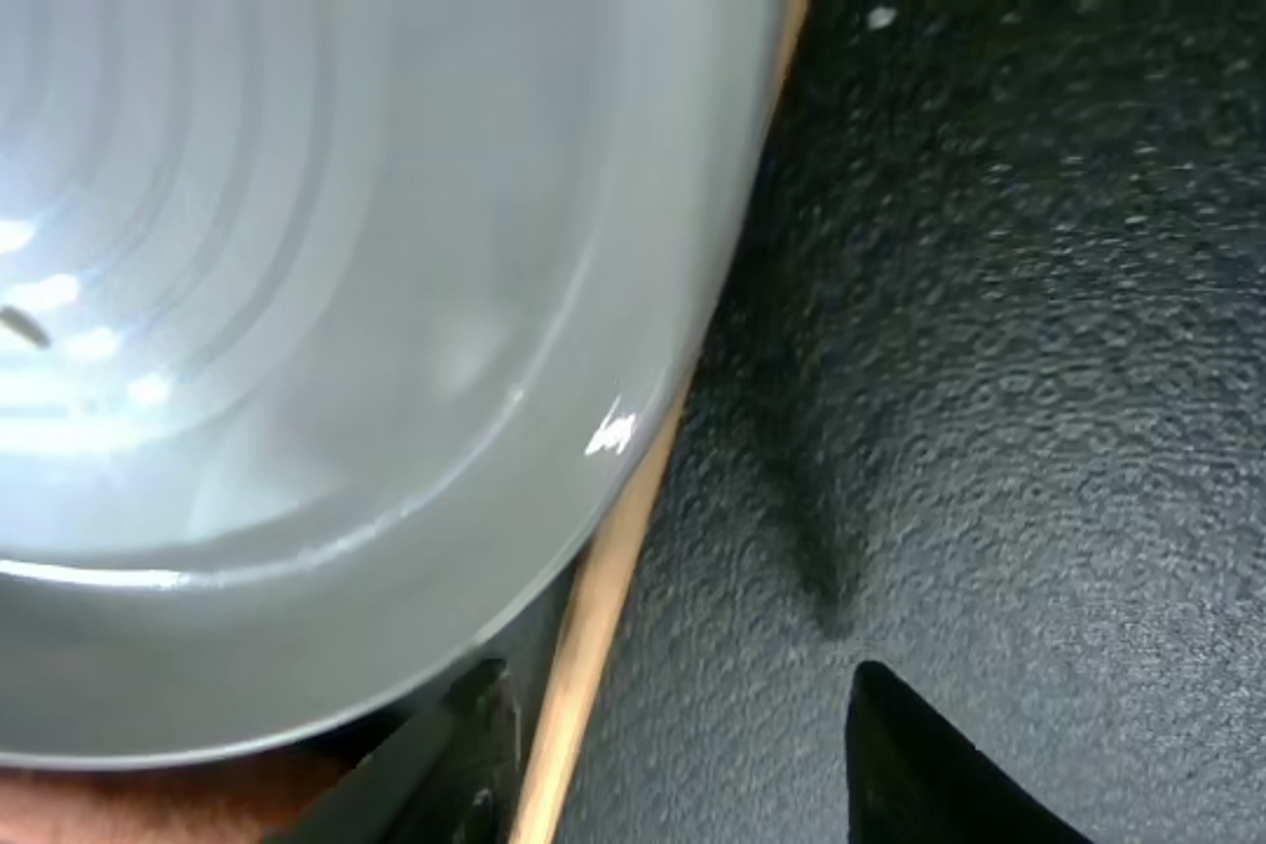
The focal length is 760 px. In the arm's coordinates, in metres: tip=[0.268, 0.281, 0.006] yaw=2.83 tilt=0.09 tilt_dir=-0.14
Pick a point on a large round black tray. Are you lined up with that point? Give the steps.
Large round black tray: pixel (1051, 352)
Spot straight below the gripper: (677, 617)
Offset right in the image ≈ 0.042 m
Offset up in the image ≈ 0.042 m
Image right, in the arm's axes = (cos(yaw), sin(yaw)) = (cos(2.83), sin(2.83)) = (-0.952, 0.307)
Image up, in the arm's axes = (-sin(yaw), cos(yaw)) = (-0.307, -0.952)
Move = offset right * image right + offset up * image up = 0.042 * (-0.952, 0.307) + 0.042 * (-0.307, -0.952) = (-0.053, -0.027) m
New position = tip + move = (0.268, 0.281) + (-0.053, -0.027) = (0.215, 0.254) m
Length of the move = sqrt((-0.053)^2 + (-0.027)^2) = 0.059 m
Lined up (within 0.02 m)? 0.059 >= 0.02, so no
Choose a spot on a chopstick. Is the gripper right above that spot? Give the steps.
Chopstick: pixel (627, 540)
Spot straight below the gripper: (677, 617)
Offset right in the image ≈ -0.007 m
Offset up in the image ≈ 0.015 m
Image right, in the arm's axes = (cos(yaw), sin(yaw)) = (cos(2.83), sin(2.83)) = (-0.952, 0.307)
Image up, in the arm's axes = (-sin(yaw), cos(yaw)) = (-0.307, -0.952)
Move = offset right * image right + offset up * image up = -0.007 * (-0.952, 0.307) + 0.015 * (-0.307, -0.952) = (0.002, -0.016) m
New position = tip + move = (0.268, 0.281) + (0.002, -0.016) = (0.270, 0.265) m
Length of the move = sqrt(0.002^2 + (-0.016)^2) = 0.016 m
Lined up (within 0.02 m)? 0.016 < 0.02, so yes
